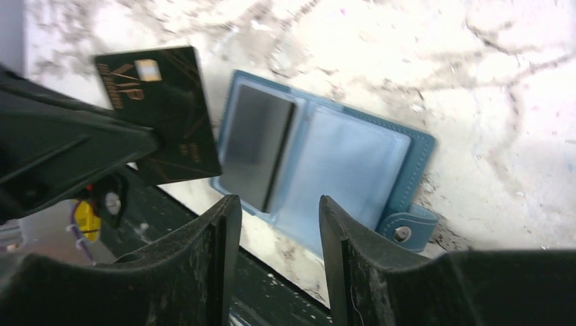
Prompt: Check whether the dark card at (151,78) lies right of the TCP.
Response: no

Prompt: How far are the fingers' ends from the card holder at (306,149)?
Response: approx. 5.9 cm

